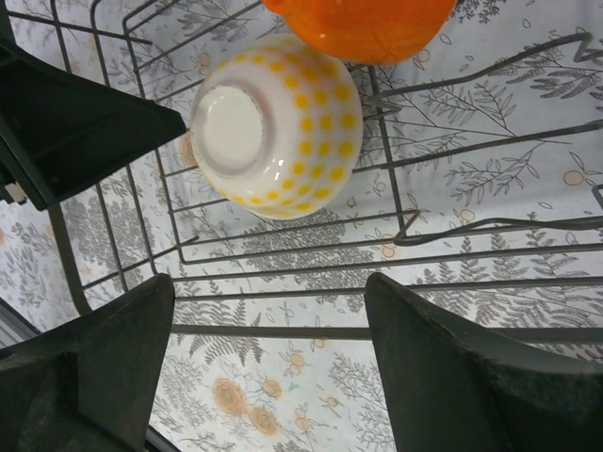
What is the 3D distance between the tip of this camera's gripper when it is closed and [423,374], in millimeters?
69

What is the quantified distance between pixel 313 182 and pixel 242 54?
8.5 centimetres

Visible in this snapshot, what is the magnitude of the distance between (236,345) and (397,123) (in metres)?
0.24

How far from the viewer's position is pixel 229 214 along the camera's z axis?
1.123 feet

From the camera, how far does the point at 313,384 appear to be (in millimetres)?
338

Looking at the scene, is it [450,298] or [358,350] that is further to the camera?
[358,350]

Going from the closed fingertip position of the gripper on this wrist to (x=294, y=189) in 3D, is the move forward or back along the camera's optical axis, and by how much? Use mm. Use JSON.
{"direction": "forward", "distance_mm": 83}

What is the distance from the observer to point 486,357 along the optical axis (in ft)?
0.24

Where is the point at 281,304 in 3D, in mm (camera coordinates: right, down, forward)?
(-17, 65, 337)

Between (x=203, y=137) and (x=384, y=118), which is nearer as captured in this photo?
(x=203, y=137)

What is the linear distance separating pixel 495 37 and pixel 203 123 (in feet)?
0.56

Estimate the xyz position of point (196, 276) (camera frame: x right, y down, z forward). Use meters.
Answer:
(-0.099, 0.047, 0.375)

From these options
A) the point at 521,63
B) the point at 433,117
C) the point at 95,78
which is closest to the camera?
the point at 521,63

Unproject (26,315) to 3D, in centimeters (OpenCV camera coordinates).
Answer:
(-39.6, 13.0, 55.4)

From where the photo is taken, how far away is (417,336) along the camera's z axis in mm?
98

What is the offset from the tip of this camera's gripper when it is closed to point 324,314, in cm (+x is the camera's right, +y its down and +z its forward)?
(2.9, 4.9, 17.0)

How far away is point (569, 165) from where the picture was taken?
0.747 feet

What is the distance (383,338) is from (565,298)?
0.559ft

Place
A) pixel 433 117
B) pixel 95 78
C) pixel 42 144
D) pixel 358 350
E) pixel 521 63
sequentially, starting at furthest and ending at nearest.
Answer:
pixel 95 78
pixel 358 350
pixel 433 117
pixel 521 63
pixel 42 144

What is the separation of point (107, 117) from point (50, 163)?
1.40 inches

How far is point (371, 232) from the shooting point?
11.32 inches

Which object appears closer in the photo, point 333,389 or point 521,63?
point 521,63

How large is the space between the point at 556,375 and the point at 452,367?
29mm

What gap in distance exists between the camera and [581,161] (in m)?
0.23

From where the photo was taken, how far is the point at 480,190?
0.822ft

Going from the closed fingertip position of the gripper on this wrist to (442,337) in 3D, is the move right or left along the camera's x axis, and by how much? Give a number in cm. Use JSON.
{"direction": "right", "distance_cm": 4.1}

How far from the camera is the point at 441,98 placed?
0.819 ft
